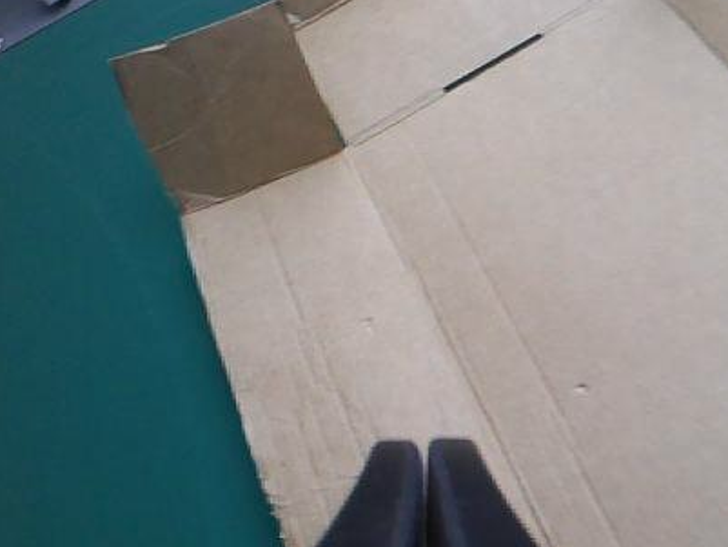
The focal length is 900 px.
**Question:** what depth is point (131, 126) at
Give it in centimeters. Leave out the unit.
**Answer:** 56.8

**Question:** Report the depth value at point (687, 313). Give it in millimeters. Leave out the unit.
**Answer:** 365

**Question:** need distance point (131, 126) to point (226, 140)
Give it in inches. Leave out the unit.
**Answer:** 4.7

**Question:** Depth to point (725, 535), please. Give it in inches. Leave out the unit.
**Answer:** 12.6

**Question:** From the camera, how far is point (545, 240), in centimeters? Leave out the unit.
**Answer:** 41.0

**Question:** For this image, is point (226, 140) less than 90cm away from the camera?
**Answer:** Yes

